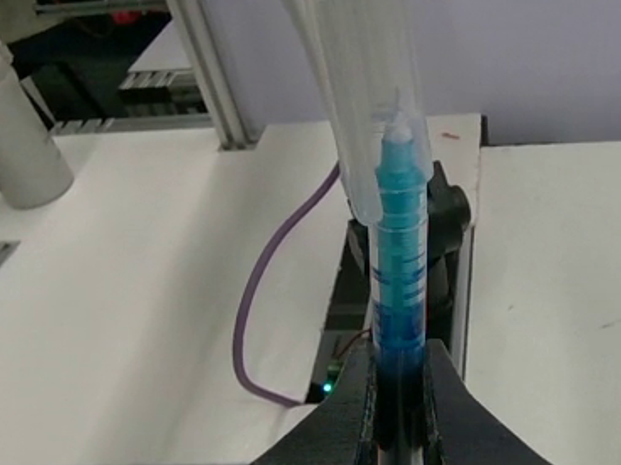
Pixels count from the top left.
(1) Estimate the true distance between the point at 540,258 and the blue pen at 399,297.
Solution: 51.8 cm.
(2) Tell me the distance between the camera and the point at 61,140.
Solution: 96.0 cm.
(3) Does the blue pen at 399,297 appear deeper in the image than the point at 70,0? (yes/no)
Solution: No.
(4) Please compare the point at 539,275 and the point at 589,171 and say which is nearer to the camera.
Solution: The point at 539,275.
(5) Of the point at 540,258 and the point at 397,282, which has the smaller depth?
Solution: The point at 397,282.
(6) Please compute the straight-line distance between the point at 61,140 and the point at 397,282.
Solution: 92.5 cm.
